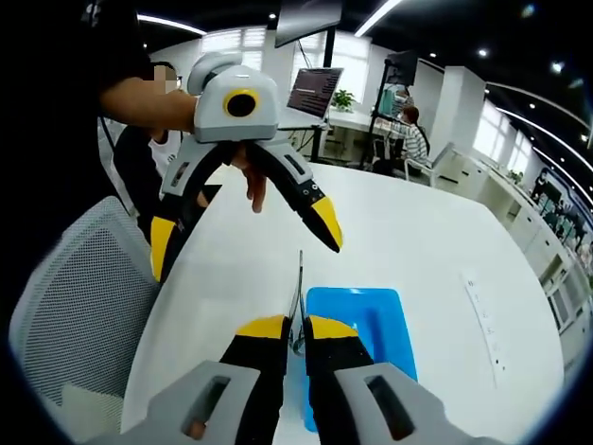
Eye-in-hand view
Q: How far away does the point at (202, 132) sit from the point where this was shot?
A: 5.6 inches
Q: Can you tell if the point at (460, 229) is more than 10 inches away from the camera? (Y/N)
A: Y
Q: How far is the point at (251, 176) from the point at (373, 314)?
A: 9.8 inches
